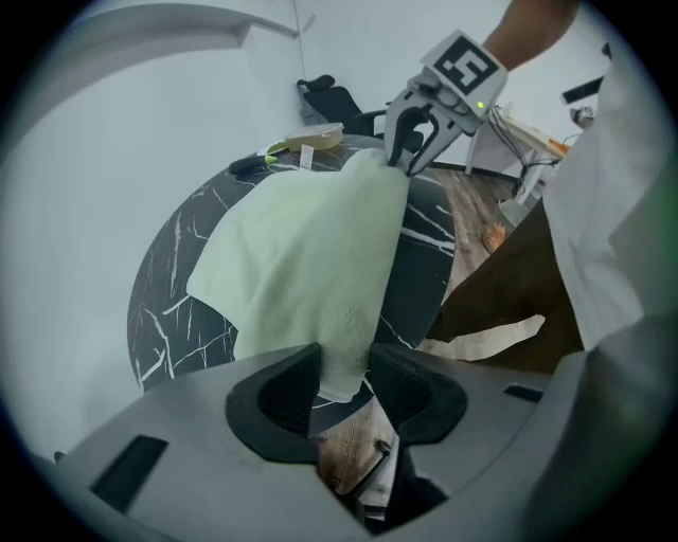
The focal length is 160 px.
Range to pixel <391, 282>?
I'd estimate 6.0 inches.
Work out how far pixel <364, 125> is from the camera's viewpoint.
About 30.7 inches from the camera.
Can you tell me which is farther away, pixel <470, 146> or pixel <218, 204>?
It would be pixel <470, 146>.
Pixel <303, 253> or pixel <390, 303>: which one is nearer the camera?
Pixel <303, 253> is closest.
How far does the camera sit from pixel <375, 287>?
I'd estimate 4.5 inches.
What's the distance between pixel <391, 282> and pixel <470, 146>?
Just about 83.6 inches.
